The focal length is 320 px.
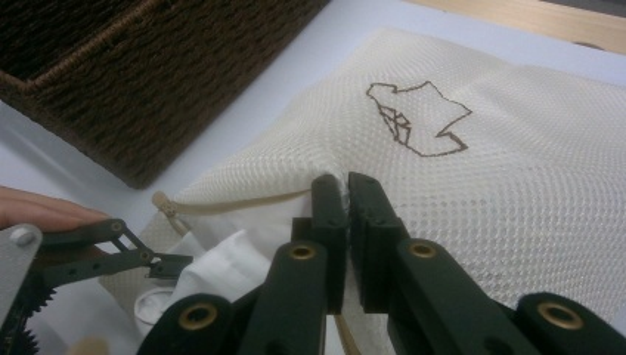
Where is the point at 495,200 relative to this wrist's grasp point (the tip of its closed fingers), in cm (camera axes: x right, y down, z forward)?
(7.9, 0.5, 4.1)

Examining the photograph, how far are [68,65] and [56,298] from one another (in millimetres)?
178

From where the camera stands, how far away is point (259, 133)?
308 mm

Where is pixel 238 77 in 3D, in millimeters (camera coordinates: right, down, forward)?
(-74, -100, 323)

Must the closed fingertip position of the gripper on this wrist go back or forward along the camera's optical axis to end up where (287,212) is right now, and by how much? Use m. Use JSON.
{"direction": "forward", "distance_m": 0.030}

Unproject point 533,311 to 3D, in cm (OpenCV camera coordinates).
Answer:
(3.8, 2.3, 5.5)

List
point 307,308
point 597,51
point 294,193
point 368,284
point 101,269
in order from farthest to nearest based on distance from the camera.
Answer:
1. point 597,51
2. point 101,269
3. point 294,193
4. point 368,284
5. point 307,308

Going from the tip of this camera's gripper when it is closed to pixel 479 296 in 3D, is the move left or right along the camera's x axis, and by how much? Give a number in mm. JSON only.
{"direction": "right", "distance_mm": 21}

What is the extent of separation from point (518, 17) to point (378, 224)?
0.39 metres

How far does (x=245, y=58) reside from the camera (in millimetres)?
318

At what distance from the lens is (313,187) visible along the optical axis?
10.7 centimetres

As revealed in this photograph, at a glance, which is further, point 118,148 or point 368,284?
point 118,148

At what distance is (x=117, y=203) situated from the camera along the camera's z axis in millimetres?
286

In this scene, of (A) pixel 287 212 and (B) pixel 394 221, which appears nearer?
(B) pixel 394 221

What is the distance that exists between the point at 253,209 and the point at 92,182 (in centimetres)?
22.9

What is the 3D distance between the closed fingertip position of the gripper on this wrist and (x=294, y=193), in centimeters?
3.2

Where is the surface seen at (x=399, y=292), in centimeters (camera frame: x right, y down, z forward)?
(1.9, 2.6, 7.2)

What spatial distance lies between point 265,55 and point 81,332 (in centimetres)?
28.9

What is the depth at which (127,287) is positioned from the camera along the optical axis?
21.2 cm

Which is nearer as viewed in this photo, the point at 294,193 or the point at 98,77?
the point at 294,193

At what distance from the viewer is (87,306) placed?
0.24m

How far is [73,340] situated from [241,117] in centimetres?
22.5

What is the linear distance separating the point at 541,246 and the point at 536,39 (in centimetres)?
27.2

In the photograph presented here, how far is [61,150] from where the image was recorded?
1.066 feet

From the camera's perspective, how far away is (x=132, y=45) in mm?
223

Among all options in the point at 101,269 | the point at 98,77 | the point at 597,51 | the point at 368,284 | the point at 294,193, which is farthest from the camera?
the point at 597,51

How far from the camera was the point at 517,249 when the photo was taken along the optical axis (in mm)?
143
